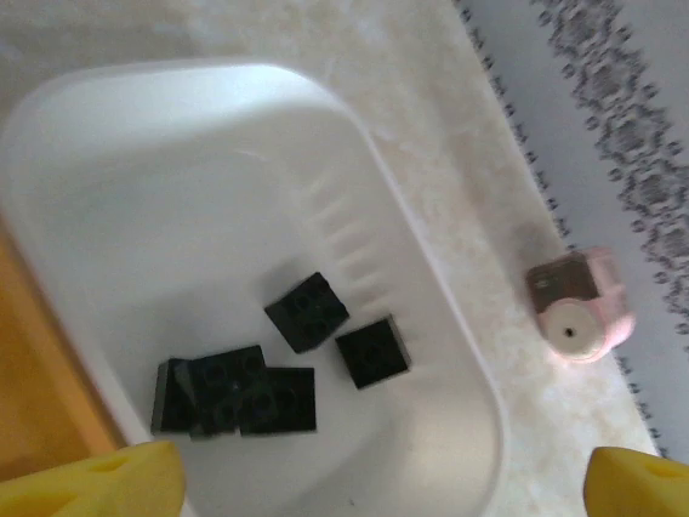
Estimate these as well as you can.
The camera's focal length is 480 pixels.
To be in line with the white tray at (182, 183), the fingertips should slide 4.1 in left.
Measured in the wrist cam image, the white tray at (182, 183)'s vertical distance from the end effector's aim line is 0.6 in up.
To be level with the white tray at (182, 183), the gripper must still advance 6.9 in.
